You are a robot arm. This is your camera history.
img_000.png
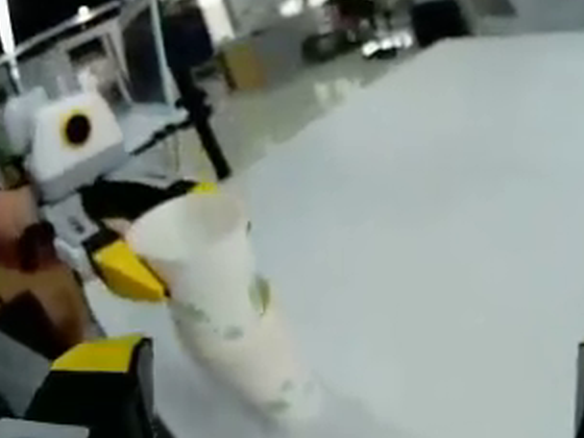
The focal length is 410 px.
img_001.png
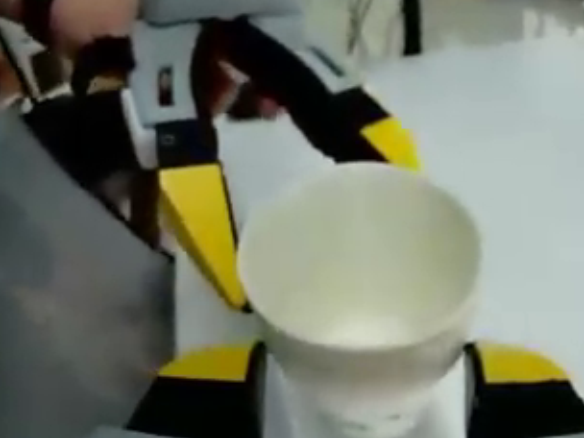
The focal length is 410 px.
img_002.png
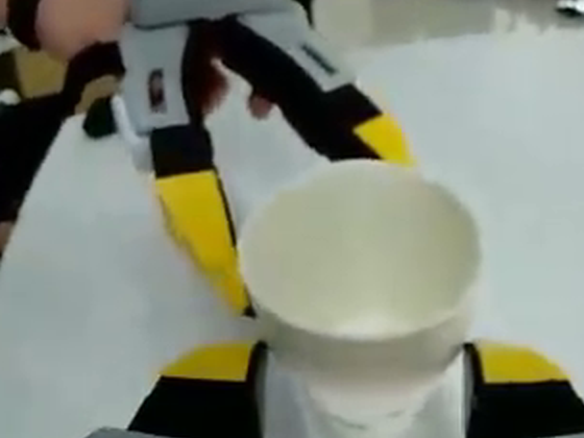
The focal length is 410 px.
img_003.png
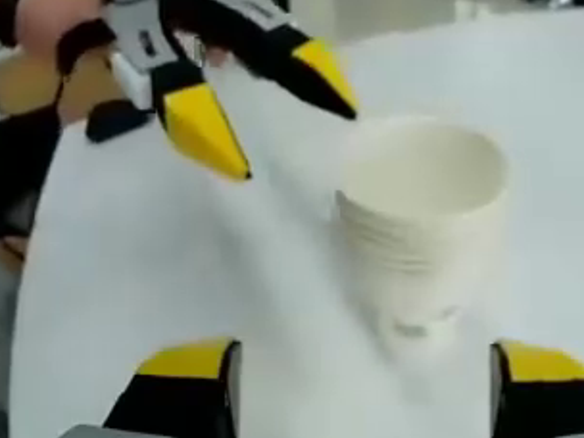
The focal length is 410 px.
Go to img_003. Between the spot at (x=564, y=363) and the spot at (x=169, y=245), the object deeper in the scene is the spot at (x=169, y=245).
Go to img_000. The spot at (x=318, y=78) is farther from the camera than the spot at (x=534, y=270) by 4.623 m.
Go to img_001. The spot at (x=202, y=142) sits 0.139 m from the camera.
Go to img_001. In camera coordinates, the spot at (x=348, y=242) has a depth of 0.125 m.
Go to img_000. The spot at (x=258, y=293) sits 0.229 m from the camera.
